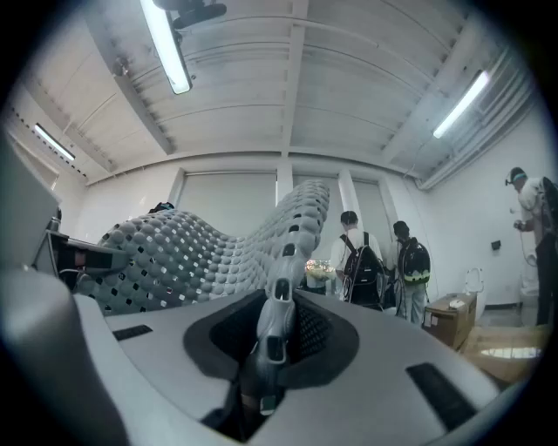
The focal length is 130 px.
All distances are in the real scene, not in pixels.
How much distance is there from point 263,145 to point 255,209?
900 millimetres

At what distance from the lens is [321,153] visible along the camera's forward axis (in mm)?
1752

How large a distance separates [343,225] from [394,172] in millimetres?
2000

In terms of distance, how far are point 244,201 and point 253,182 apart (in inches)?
13.33

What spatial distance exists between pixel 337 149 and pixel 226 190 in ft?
5.832

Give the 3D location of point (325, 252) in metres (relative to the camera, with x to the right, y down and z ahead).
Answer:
(0.622, 0.364, 1.608)

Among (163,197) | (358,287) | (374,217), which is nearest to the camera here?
(358,287)

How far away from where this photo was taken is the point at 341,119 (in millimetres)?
1360

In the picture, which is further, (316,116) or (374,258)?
(316,116)

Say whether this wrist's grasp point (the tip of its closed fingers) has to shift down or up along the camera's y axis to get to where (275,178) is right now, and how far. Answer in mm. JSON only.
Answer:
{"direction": "up", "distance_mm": 743}

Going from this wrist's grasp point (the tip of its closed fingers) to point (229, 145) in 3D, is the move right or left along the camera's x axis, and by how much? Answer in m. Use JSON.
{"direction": "left", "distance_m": 0.660}

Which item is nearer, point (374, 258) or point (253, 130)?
point (374, 258)

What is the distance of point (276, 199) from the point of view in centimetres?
175.1

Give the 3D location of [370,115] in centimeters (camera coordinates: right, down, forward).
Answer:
(121.8, -142.4, 121.2)

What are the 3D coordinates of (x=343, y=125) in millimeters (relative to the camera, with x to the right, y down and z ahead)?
(901, -1341, 1440)

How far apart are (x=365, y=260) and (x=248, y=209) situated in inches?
56.47

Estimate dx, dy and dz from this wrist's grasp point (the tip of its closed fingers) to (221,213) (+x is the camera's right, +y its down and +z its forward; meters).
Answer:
(-0.738, -0.186, 1.559)

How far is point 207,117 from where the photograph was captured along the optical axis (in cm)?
129.0

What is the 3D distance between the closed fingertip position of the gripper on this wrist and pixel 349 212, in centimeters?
142.7

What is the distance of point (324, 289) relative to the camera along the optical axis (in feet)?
5.172

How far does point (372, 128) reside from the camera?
138.4 cm

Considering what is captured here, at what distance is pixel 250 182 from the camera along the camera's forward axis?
185.9 cm

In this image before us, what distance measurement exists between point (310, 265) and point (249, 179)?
57.91 inches

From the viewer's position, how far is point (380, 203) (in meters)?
1.926

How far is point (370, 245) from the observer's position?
104.3 centimetres

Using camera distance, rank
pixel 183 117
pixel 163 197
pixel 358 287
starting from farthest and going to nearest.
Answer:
1. pixel 163 197
2. pixel 183 117
3. pixel 358 287
